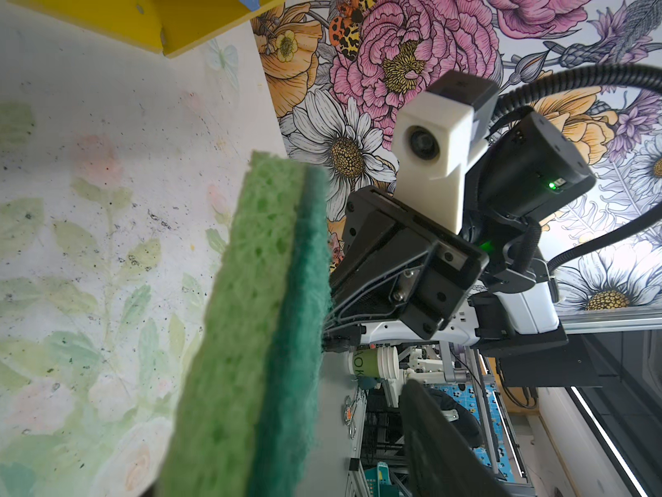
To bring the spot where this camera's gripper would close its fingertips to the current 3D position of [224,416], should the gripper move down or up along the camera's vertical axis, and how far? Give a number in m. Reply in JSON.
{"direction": "up", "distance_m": 0.022}

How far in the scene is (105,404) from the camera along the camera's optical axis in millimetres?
237

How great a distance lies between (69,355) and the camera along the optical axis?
21.7 centimetres

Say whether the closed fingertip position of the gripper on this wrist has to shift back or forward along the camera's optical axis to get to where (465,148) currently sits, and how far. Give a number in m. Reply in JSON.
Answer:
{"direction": "forward", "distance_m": 0.046}

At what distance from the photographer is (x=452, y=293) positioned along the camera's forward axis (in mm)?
187

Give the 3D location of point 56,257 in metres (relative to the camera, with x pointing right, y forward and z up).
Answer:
(-0.217, 0.217, -0.007)

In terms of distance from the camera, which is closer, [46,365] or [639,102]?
[46,365]

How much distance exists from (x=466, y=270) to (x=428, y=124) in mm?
91

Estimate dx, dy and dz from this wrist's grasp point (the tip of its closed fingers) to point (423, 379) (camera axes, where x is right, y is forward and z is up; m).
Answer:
(0.314, 0.861, -0.362)

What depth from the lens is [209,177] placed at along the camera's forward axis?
1.303 ft

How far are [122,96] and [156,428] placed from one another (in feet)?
1.046

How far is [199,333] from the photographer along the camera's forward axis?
0.342 m

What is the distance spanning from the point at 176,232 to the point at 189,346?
12.5 cm

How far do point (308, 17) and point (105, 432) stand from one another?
0.771 m

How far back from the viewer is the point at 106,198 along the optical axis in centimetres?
25.8

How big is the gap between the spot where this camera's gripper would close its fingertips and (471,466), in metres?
0.046

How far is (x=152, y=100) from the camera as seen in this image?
32.1cm

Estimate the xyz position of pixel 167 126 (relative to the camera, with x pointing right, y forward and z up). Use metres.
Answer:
(-0.202, 0.338, 0.141)

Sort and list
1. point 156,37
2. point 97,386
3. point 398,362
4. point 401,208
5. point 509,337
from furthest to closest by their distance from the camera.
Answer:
point 398,362 → point 509,337 → point 156,37 → point 97,386 → point 401,208

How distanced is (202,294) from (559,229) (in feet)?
2.576

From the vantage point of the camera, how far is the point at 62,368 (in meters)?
0.212

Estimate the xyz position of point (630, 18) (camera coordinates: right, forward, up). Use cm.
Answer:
(56.2, 52.0, 40.3)

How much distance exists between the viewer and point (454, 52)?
1.960 feet

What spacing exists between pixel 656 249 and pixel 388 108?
682 mm

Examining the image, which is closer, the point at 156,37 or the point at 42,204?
the point at 42,204

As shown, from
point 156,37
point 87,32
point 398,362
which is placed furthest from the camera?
point 398,362
